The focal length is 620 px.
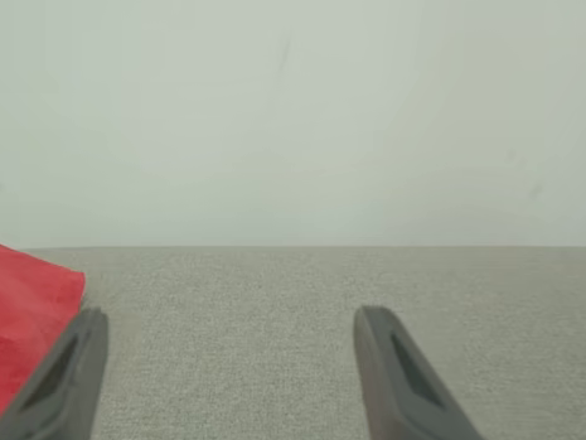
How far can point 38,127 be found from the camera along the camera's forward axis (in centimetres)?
64.4

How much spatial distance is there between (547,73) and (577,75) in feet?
0.096

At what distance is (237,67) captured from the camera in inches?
24.98

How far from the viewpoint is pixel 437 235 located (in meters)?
0.696

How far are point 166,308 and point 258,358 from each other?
87 millimetres

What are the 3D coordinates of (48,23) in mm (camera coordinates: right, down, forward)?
(-241, -195, 614)

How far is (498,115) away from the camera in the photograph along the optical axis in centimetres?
65.8

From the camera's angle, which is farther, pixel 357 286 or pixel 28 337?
pixel 357 286

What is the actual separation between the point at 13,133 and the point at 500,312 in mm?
521

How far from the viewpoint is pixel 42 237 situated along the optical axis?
679 millimetres

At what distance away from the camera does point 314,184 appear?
2.209 ft

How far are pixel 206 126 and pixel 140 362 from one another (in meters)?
0.365

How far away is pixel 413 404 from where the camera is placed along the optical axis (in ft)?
0.273

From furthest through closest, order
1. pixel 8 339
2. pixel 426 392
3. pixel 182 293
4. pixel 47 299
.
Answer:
1. pixel 182 293
2. pixel 47 299
3. pixel 8 339
4. pixel 426 392

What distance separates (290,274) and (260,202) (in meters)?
0.247

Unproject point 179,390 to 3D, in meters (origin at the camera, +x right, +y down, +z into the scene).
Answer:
(-0.058, 0.089, 0.309)

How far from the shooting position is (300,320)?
1.224ft

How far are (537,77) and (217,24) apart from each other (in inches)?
12.48

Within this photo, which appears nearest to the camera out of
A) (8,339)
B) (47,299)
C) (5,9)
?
(8,339)

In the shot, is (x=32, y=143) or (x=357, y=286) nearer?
(x=357, y=286)

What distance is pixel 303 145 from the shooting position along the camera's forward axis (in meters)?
0.660

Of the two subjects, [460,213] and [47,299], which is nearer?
[47,299]

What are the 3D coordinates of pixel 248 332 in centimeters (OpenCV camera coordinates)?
(-2.5, 6.7, 36.1)
